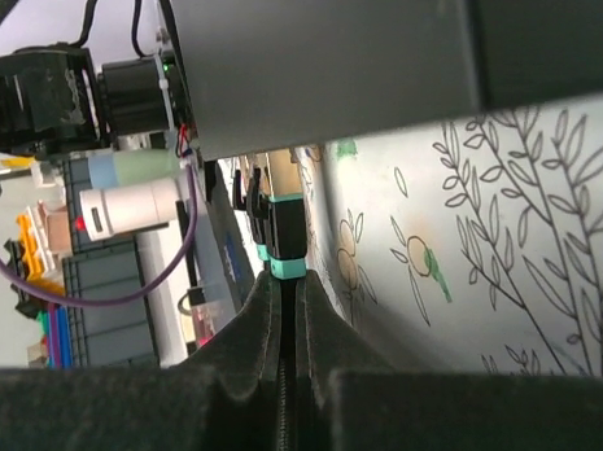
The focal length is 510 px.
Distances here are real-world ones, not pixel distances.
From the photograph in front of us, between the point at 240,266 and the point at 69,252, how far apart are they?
2.34 meters

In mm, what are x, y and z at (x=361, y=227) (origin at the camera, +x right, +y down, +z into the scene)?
(14, 0, 122)

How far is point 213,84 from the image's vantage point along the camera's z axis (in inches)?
5.12

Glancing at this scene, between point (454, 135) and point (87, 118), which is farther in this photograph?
point (87, 118)

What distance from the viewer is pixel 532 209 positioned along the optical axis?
6.6 centimetres

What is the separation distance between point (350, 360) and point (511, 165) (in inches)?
1.53

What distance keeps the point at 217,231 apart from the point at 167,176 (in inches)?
20.53

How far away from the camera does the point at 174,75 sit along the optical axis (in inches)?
15.93

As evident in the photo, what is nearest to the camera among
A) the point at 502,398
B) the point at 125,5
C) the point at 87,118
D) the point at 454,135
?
the point at 502,398

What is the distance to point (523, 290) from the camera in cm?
7.1

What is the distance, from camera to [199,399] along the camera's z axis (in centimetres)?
3.4

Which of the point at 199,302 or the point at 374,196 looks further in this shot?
the point at 199,302

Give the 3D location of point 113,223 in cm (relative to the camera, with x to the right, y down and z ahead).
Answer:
(-31.4, -0.3, 84.6)

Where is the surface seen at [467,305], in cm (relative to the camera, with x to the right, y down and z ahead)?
(2.8, 1.3, 8.5)

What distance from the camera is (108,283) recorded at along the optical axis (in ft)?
7.83

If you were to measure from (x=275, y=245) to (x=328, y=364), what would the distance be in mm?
61

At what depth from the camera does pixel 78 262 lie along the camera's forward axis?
7.855 ft

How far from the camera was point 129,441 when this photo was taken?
3.2 centimetres

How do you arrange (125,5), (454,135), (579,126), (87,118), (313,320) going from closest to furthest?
(579,126) → (454,135) → (313,320) → (87,118) → (125,5)

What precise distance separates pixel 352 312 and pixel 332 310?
36mm

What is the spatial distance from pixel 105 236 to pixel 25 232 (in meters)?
2.01

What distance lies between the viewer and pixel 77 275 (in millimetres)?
2375
